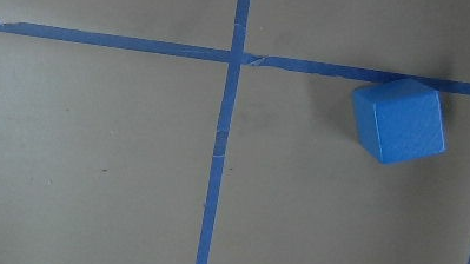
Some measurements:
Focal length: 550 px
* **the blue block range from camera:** 16 inches
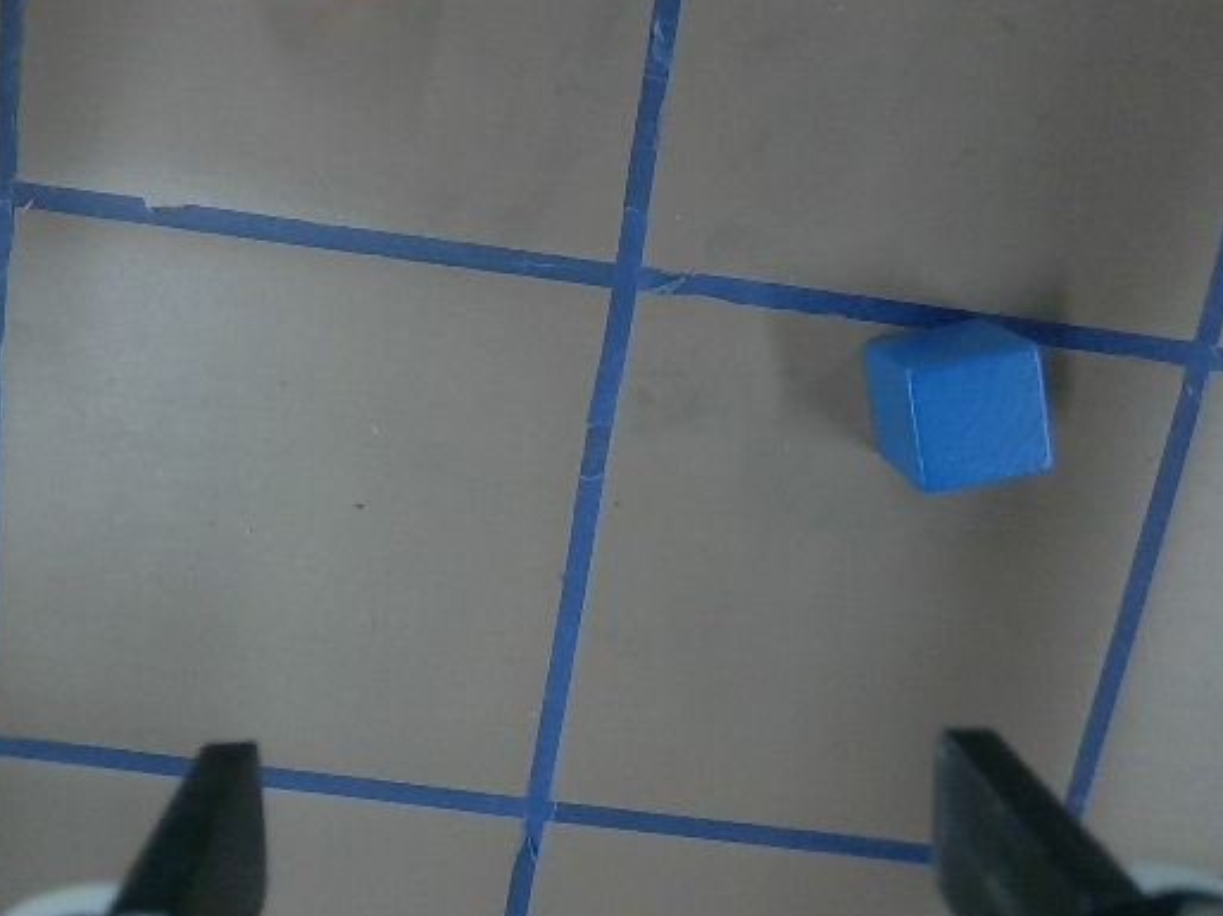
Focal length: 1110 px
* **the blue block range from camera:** 16 inches
